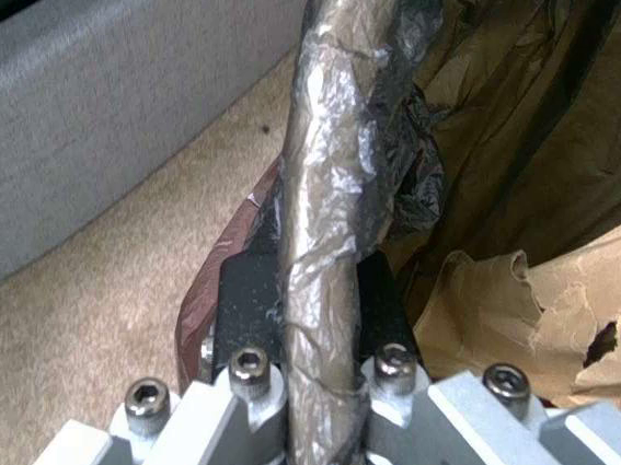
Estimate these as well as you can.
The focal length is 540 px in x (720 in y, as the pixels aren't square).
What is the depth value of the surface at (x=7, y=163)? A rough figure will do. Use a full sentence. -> Relative to the camera, the surface at (x=7, y=163) sits at a depth of 41 centimeters.
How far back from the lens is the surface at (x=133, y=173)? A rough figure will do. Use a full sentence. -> Along the camera's viewing axis, the surface at (x=133, y=173) is 49 centimeters out.
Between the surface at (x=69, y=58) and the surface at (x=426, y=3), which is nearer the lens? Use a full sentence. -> Of the surface at (x=426, y=3) and the surface at (x=69, y=58), the lower depth value goes to the surface at (x=426, y=3).
